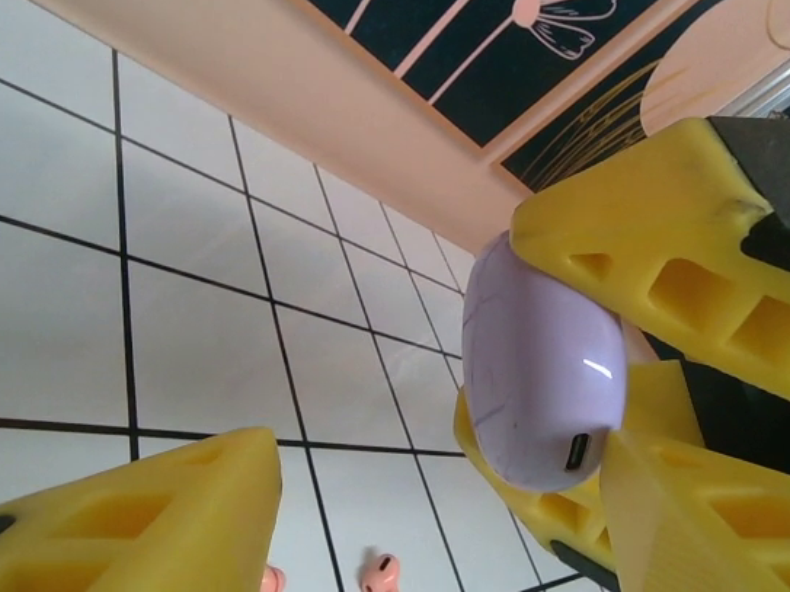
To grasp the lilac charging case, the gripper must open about 1.1 in.
